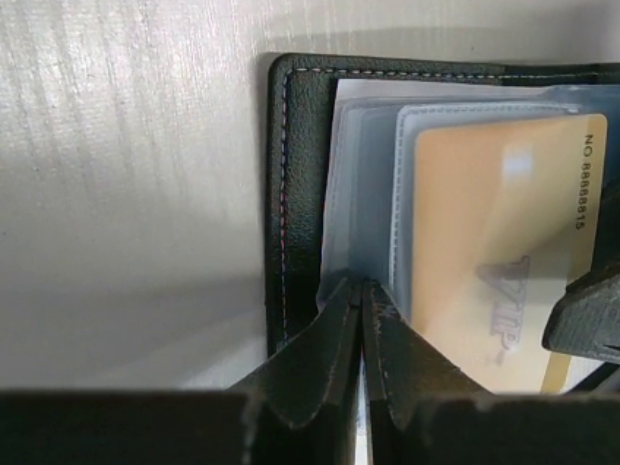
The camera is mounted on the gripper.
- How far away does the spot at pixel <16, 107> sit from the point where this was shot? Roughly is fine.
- The camera is 4 in from the spot at pixel <16, 107>.
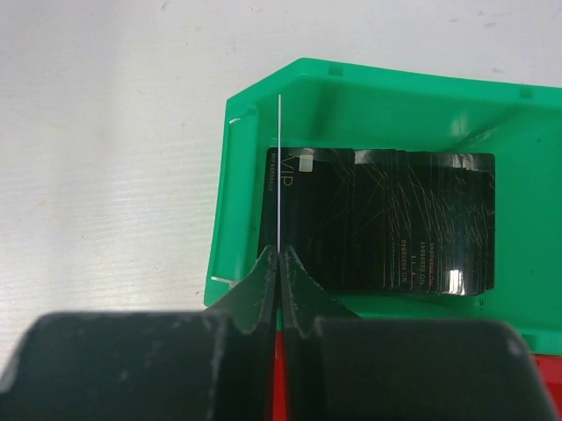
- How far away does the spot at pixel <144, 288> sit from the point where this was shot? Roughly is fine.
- The camera is 8 in from the spot at pixel <144, 288>.
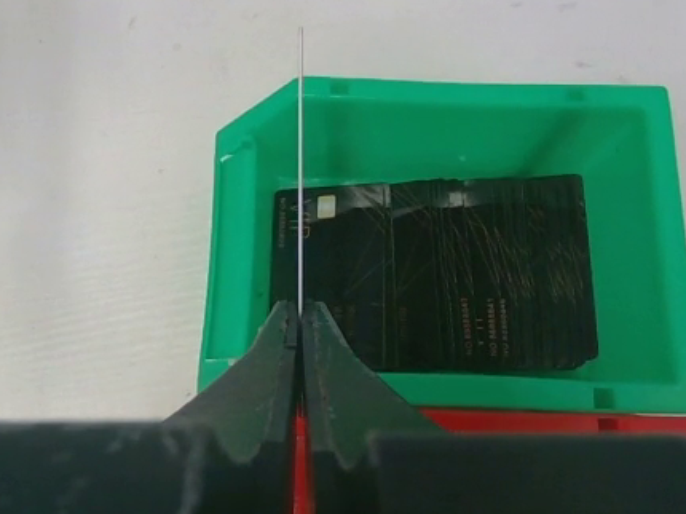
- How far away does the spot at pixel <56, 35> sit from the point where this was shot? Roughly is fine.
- The camera is 13 in from the spot at pixel <56, 35>.
